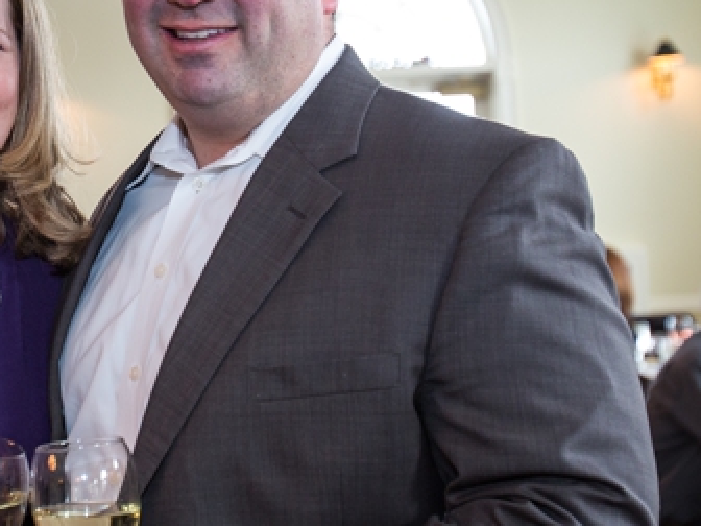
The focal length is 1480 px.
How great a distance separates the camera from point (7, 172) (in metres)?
1.79

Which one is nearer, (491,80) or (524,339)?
(524,339)

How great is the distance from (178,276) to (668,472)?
2935mm

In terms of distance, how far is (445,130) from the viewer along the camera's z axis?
152 cm

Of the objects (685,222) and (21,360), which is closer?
(21,360)

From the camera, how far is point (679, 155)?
1055 centimetres

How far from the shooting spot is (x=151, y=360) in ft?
5.15

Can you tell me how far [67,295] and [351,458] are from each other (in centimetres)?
48

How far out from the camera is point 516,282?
4.57 ft

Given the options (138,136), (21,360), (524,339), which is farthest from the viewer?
(138,136)

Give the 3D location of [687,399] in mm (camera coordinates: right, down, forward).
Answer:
(893, 360, 4155)

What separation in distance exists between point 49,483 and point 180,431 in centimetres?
14

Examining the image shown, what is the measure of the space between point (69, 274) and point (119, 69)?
8.55 metres

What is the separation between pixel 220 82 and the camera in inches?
62.7

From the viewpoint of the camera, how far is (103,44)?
10185 millimetres

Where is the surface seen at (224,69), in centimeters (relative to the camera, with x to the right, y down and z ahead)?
(-14, -21, 159)

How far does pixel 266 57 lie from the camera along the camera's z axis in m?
1.61

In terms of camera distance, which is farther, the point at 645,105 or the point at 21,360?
the point at 645,105

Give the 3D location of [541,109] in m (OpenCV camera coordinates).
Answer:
(1.31, -1.07, 10.47)

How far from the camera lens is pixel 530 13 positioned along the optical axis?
10452mm

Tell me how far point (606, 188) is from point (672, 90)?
0.82 meters

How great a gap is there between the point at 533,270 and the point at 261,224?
28cm

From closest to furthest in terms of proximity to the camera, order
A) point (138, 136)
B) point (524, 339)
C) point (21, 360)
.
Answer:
1. point (524, 339)
2. point (21, 360)
3. point (138, 136)
